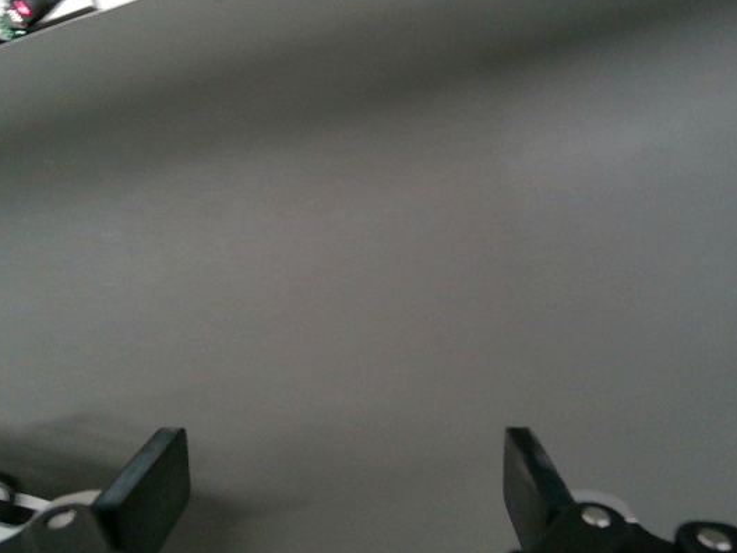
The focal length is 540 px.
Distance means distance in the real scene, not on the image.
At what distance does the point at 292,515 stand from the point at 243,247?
0.301 meters

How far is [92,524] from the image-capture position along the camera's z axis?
0.350 feet

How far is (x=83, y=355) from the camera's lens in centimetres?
63.1

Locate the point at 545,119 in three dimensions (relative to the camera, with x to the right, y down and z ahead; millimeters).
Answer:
(176, -157, 532)

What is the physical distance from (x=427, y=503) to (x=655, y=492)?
22.9cm

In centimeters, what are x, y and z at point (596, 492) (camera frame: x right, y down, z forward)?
(23.2, 21.9, 55.3)

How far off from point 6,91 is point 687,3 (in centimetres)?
74.5

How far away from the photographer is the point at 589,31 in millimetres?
520

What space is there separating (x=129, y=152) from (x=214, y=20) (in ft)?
0.576

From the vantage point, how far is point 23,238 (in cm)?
63.3

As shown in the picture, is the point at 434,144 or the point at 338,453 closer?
the point at 434,144

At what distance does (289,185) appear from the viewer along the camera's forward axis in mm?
578

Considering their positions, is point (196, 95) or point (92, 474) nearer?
point (196, 95)

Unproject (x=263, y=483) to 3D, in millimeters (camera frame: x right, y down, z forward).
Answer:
(-117, 230, 608)

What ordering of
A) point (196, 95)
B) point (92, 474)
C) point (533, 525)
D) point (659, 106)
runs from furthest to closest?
1. point (92, 474)
2. point (196, 95)
3. point (659, 106)
4. point (533, 525)

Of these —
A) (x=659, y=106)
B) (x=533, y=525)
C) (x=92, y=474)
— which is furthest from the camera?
(x=92, y=474)

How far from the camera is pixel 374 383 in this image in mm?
580

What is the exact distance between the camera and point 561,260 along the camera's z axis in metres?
0.540

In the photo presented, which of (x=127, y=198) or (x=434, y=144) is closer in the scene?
(x=434, y=144)

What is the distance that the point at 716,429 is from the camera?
0.530 metres

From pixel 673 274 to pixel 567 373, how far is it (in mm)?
142

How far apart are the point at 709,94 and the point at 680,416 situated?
316 mm

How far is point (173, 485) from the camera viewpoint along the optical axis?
145 millimetres
